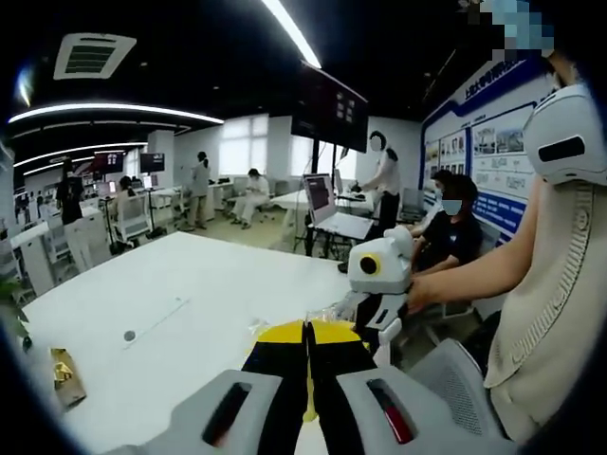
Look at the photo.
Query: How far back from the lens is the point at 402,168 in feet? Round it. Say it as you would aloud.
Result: Thirteen feet.
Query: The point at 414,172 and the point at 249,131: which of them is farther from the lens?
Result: The point at 249,131.
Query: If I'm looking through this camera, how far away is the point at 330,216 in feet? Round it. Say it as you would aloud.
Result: Four feet.
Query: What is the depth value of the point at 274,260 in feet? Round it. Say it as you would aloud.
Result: Three feet.
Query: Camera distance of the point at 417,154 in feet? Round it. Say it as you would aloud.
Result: Thirteen feet.
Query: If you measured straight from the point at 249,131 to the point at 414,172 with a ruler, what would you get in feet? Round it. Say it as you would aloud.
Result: Fourteen feet.
